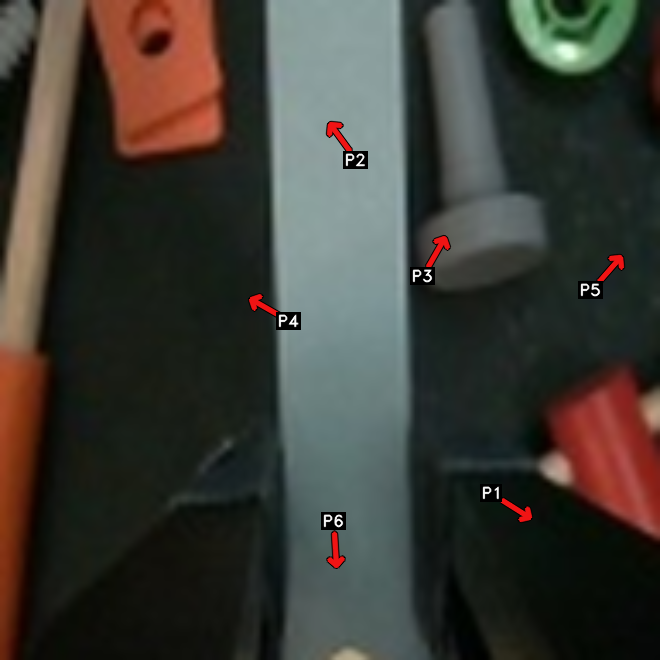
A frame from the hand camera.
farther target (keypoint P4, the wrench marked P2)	keypoint P4
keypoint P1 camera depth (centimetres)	10.4
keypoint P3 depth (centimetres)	24.0
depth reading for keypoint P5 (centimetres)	26.5
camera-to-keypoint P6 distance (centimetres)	12.9
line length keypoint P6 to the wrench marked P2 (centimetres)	4.4
